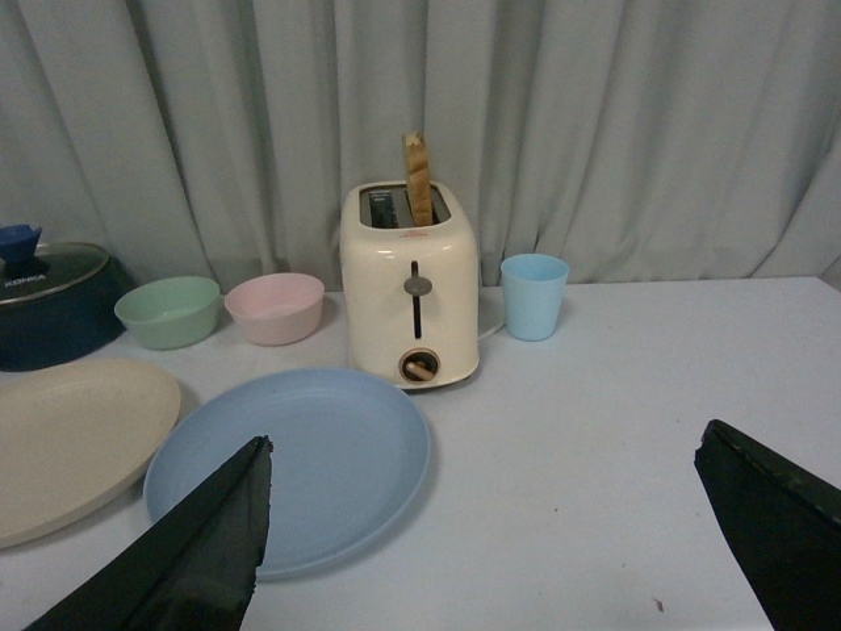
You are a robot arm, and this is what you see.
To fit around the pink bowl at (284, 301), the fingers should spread 11.1 cm.
